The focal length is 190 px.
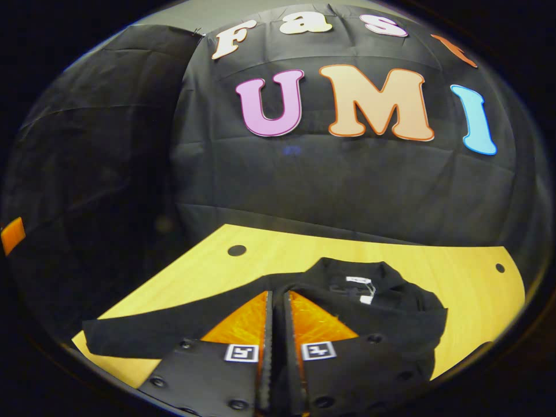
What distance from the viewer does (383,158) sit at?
1.777 ft

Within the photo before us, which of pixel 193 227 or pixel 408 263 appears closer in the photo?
pixel 408 263

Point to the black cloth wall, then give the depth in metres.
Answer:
(346, 185), 0.635 metres

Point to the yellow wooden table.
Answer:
(473,301)

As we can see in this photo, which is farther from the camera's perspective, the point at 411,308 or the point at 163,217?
the point at 163,217

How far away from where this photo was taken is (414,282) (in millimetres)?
329

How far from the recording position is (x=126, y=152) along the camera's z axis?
63.6 centimetres

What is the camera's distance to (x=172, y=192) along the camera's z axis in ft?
3.27

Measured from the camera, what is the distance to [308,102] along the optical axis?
1.889 ft

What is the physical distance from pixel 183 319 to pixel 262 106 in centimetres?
79.6

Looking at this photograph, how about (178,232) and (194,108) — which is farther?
(178,232)

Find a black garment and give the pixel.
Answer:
(369, 301)

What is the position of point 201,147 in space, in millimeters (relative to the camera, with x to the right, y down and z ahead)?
(-371, -350, 856)

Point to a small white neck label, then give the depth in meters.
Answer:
(358, 280), 0.364 meters

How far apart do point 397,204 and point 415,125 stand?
0.32 meters

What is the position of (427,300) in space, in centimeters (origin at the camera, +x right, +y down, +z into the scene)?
(30.5, 19.6, 25.1)

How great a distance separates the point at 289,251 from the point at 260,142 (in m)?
0.49

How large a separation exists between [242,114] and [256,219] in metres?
0.53

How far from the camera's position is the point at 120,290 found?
704mm

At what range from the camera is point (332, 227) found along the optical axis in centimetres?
71.7

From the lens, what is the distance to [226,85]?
67.3 cm
